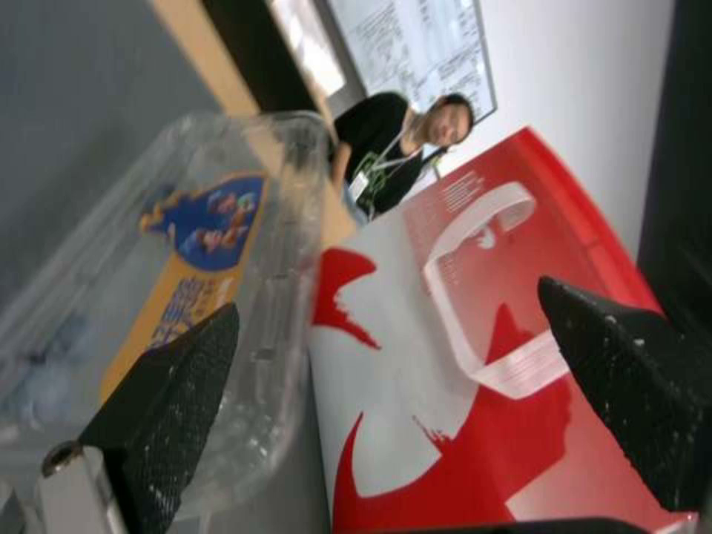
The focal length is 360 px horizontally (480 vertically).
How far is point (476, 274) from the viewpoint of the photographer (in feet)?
1.019

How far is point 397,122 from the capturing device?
6.217ft

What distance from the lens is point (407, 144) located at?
1.940 metres

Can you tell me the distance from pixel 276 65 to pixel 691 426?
0.517 meters

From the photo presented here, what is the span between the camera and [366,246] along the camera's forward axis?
401mm

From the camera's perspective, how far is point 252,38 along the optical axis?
1.568ft

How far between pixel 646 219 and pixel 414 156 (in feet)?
8.953

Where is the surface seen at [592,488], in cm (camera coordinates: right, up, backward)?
(15.7, -10.8, -23.9)

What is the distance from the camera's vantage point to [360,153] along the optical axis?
1913 millimetres

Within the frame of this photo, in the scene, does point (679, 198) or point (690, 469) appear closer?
point (690, 469)

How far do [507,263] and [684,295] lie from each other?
4.137m

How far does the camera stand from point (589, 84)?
8.810 ft

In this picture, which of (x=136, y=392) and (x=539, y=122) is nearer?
(x=136, y=392)

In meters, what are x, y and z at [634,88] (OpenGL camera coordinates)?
(2.116, 1.045, -2.724)

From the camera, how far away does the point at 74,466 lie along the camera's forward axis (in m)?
0.060

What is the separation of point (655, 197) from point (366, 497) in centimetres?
388.8

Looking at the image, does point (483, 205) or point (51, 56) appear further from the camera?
point (483, 205)

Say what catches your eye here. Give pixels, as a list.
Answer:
- lid (186, 244)
